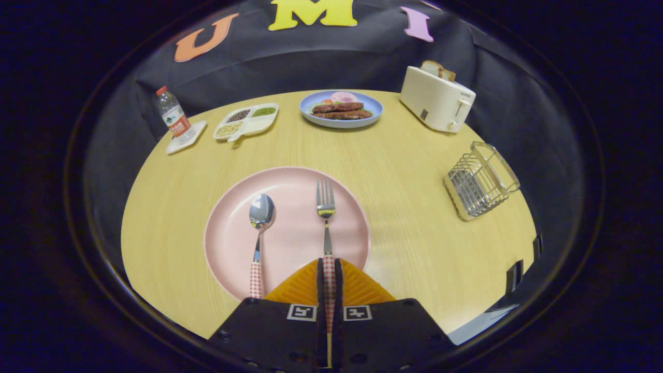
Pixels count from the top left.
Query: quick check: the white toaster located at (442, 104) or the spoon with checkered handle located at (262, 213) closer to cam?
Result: the spoon with checkered handle
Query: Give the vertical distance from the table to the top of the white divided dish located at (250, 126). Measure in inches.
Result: 0.7in
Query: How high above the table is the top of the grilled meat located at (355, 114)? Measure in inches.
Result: 1.4in
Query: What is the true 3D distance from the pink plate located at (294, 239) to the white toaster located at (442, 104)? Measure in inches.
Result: 16.8in
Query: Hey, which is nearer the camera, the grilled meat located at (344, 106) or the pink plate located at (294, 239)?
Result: the pink plate
